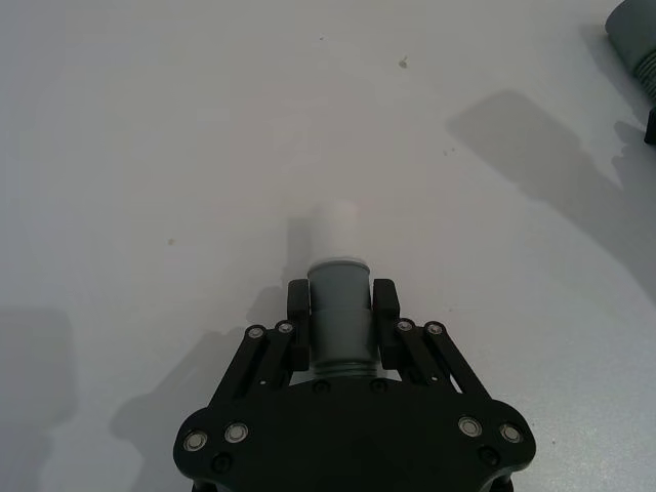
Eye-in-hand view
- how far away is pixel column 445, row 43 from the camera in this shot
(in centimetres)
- 26.1 cm
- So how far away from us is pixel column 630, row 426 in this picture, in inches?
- 6.6 in
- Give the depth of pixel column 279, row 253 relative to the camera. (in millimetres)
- 194 mm
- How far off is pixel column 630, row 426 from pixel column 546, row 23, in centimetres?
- 25.3 cm
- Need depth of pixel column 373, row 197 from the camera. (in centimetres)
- 21.0 cm
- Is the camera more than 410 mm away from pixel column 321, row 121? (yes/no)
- no
